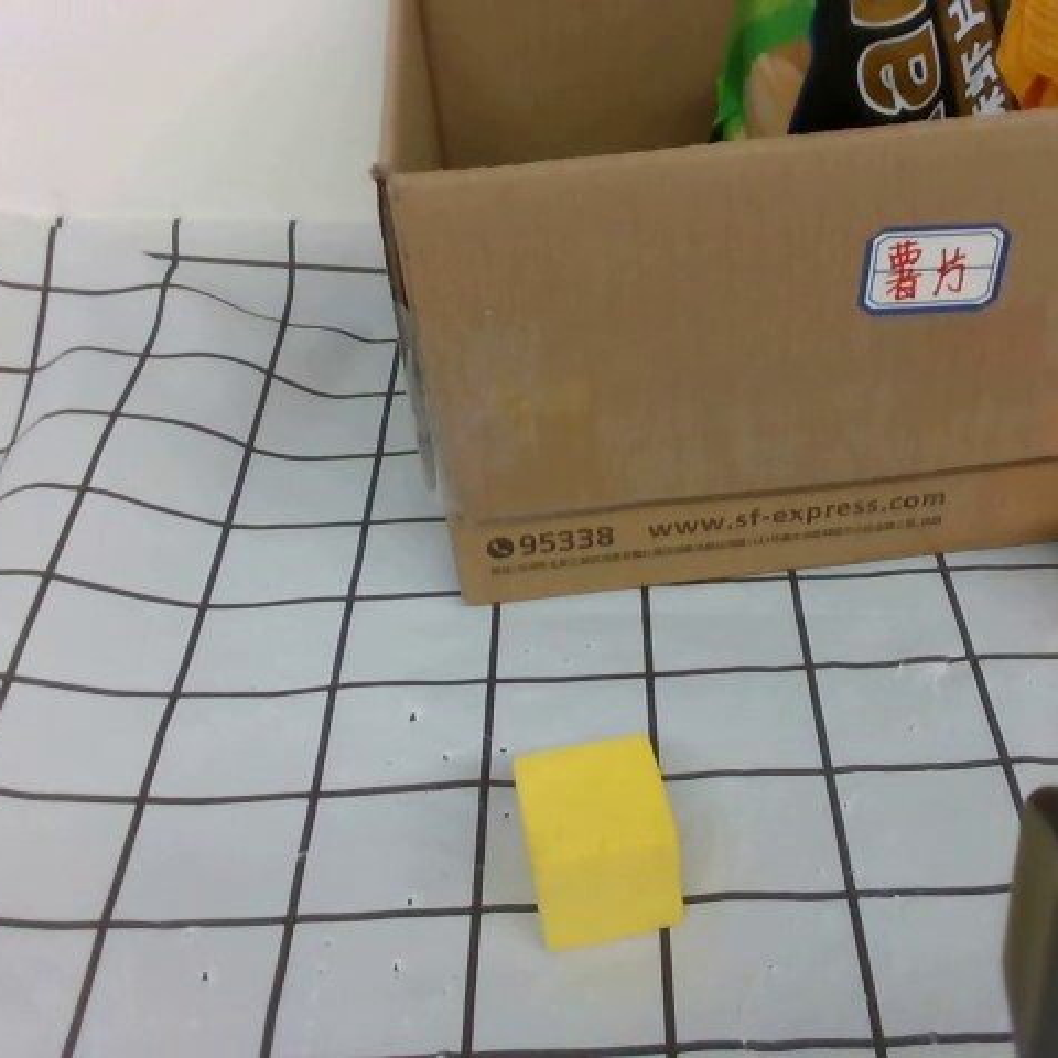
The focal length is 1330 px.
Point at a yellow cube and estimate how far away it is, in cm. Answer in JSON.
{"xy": [598, 838], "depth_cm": 32.2}
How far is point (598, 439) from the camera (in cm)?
39.1
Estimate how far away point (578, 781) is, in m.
0.34
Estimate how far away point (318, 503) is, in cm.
48.1
